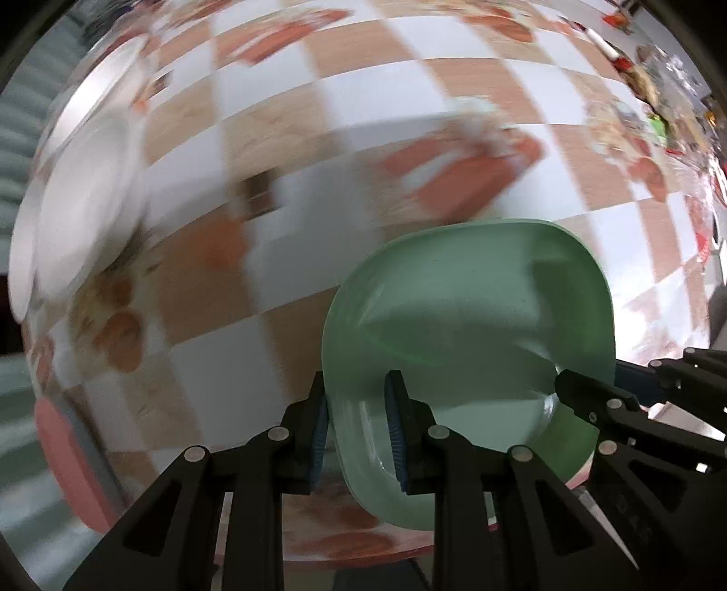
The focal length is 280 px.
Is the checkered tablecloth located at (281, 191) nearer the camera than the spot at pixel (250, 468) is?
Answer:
No.
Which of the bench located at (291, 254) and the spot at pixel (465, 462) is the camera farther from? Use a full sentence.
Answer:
Checking the bench located at (291, 254) against the spot at pixel (465, 462), the farther from the camera turns out to be the bench located at (291, 254).
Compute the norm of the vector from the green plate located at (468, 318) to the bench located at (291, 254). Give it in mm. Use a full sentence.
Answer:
From the green plate located at (468, 318) to the bench located at (291, 254) it is 96 mm.
